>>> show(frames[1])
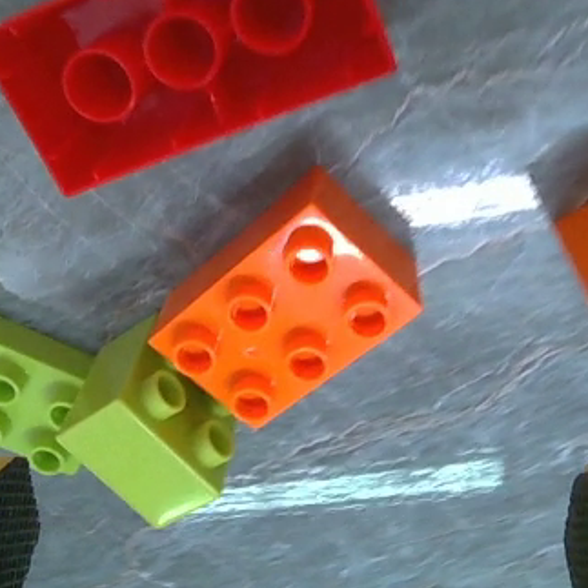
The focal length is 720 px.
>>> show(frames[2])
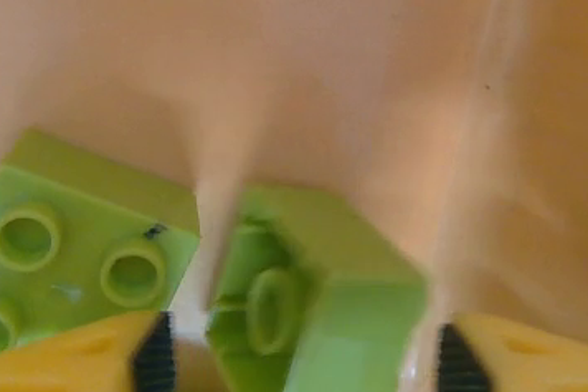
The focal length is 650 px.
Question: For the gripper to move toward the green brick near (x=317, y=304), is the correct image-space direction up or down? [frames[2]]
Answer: up

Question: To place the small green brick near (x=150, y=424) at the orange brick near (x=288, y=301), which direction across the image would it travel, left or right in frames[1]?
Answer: right

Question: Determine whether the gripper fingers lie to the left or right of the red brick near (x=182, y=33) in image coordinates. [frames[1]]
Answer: right

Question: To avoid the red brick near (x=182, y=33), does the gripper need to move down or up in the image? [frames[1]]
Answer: down

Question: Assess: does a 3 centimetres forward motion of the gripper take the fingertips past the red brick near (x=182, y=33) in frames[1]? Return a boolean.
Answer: false

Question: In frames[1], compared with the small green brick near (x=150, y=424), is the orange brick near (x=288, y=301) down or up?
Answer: up

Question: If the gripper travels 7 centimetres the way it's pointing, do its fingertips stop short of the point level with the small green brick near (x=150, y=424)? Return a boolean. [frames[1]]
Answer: false

